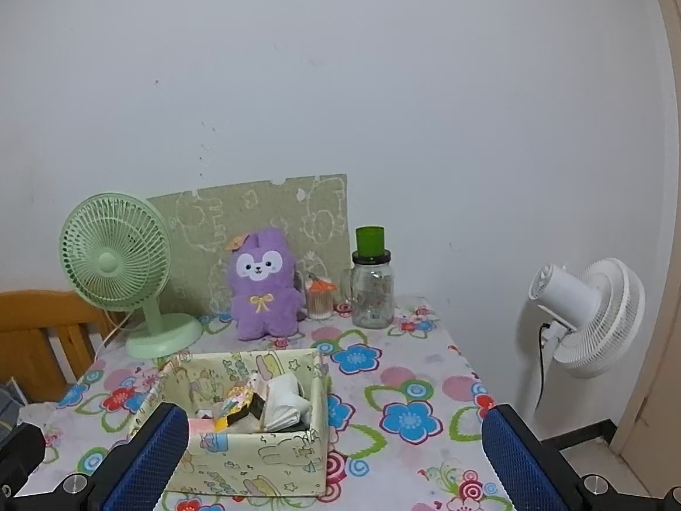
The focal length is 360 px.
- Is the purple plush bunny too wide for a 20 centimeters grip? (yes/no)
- No.
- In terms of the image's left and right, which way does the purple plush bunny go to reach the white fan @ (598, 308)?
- Right.
